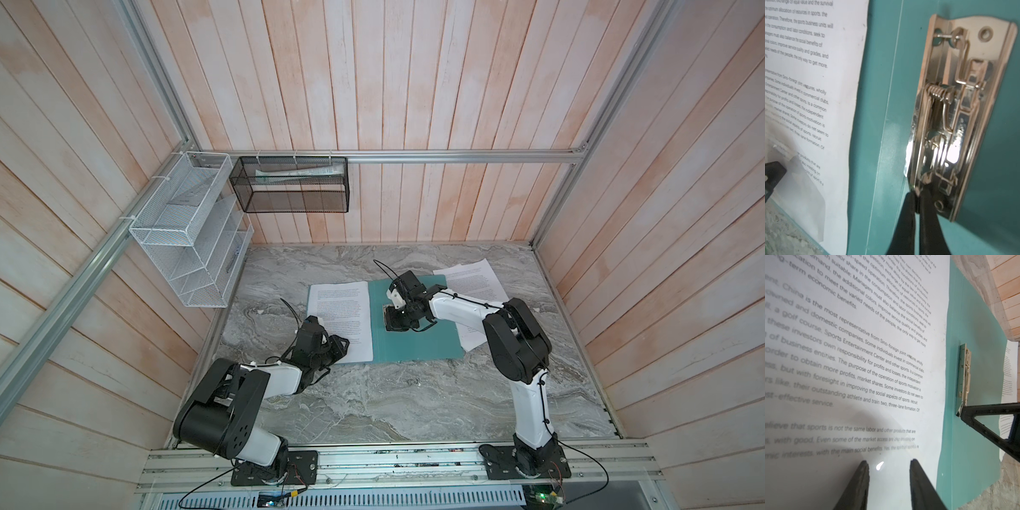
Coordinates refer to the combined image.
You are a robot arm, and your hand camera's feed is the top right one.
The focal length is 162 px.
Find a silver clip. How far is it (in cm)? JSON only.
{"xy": [964, 106], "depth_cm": 7.7}
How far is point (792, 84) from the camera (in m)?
0.138
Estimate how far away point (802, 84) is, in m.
0.132
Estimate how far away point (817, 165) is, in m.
0.141
